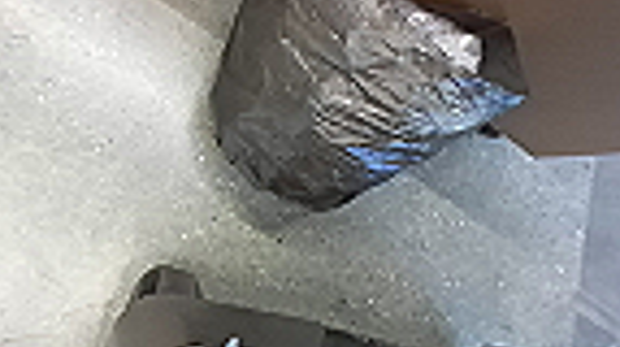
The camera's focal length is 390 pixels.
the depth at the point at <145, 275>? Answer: approximately 0.498 m
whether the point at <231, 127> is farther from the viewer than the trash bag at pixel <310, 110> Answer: yes
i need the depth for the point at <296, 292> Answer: approximately 0.638 m
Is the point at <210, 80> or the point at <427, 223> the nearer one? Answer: the point at <210, 80>
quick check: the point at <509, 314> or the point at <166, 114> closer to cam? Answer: the point at <166, 114>
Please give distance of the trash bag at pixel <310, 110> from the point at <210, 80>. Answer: approximately 0.272 m
